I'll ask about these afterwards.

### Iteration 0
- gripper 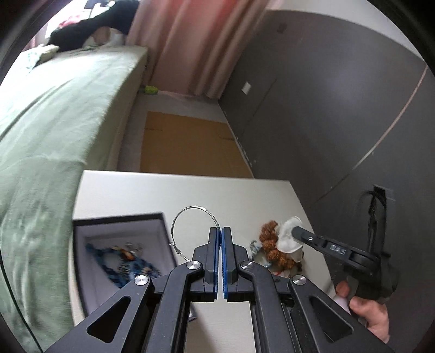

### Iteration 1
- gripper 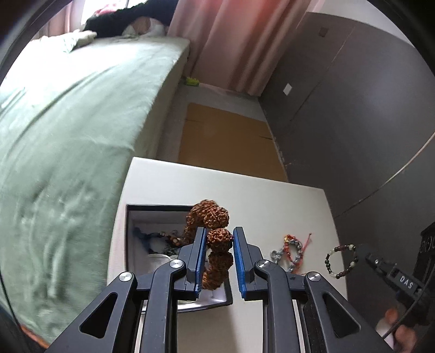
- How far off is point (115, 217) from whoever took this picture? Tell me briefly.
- Point (115, 217) is at a depth of 0.204 m.
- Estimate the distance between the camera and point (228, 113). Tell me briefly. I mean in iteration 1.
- Point (228, 113) sits 1.211 m from the camera.
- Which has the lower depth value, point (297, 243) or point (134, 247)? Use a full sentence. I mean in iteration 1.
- When point (297, 243) and point (134, 247) are compared by distance to the camera, the closer is point (134, 247).
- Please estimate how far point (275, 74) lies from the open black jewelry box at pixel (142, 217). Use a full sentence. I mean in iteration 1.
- Point (275, 74) and the open black jewelry box at pixel (142, 217) sit about 1.602 m from each other.
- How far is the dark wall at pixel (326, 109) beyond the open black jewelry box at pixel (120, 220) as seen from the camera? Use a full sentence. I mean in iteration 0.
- The dark wall at pixel (326, 109) is more remote from the camera than the open black jewelry box at pixel (120, 220) by 0.430 m.
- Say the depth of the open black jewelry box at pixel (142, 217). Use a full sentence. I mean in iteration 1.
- Seen from the camera, the open black jewelry box at pixel (142, 217) lies at a depth of 0.175 m.
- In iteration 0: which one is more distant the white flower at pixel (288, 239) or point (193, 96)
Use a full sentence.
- Of the white flower at pixel (288, 239) and point (193, 96), the one with the larger depth is point (193, 96).
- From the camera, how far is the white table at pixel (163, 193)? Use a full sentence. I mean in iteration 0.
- The depth of the white table at pixel (163, 193) is 0.243 m.
